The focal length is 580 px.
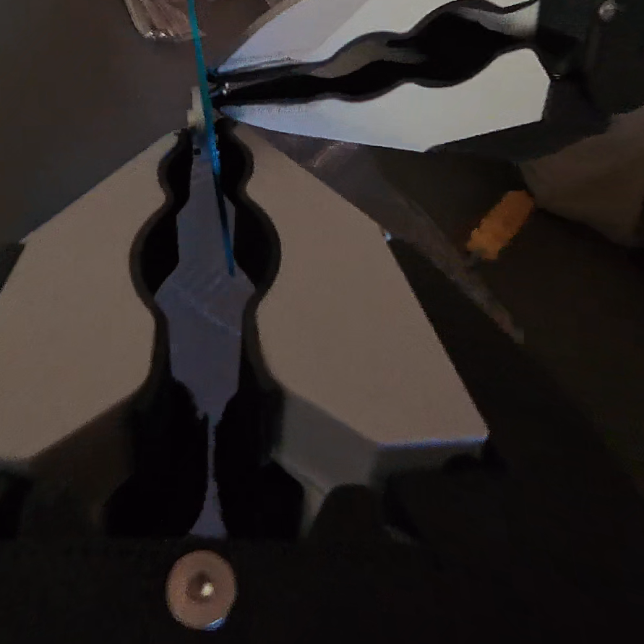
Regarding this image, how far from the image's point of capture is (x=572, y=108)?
18.6 cm

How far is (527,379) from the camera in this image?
8.3cm

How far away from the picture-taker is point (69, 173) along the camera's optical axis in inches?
7.41

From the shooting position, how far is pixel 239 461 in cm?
19.4

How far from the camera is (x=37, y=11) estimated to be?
0.659 feet

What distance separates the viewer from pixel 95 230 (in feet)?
0.299

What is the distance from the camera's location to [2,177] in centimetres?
17.2

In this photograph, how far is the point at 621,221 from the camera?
381 millimetres

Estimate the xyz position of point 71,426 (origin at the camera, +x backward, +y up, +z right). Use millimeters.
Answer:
(-67, -12, -29)

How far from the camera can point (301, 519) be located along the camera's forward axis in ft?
0.640
